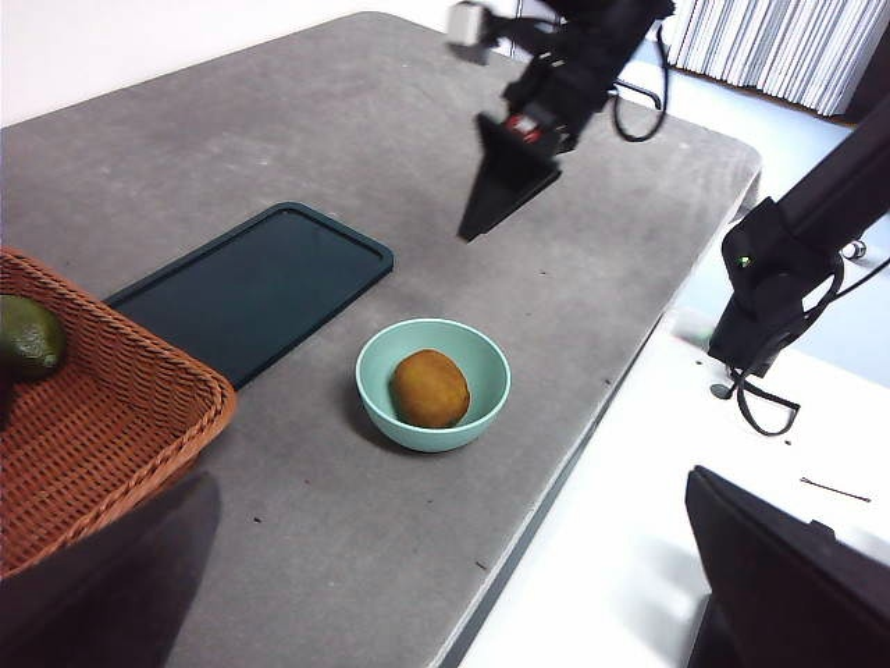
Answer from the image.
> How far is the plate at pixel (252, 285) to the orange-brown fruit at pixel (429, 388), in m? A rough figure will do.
0.23 m
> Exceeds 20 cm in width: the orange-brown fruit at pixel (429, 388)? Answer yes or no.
no
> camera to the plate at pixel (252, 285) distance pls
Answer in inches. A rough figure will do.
24 in
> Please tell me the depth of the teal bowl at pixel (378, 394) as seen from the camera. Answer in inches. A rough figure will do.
20 in
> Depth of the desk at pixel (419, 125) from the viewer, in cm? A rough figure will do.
90 cm
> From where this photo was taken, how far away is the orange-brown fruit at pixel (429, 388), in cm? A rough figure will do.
49 cm
